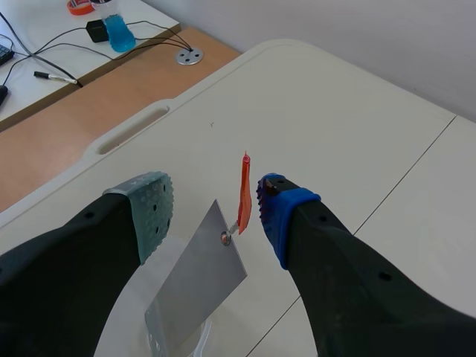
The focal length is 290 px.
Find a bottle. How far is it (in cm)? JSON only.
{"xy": [121, 37], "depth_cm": 79.7}
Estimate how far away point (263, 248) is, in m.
0.265
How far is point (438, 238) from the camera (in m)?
0.257
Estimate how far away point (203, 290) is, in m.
0.163
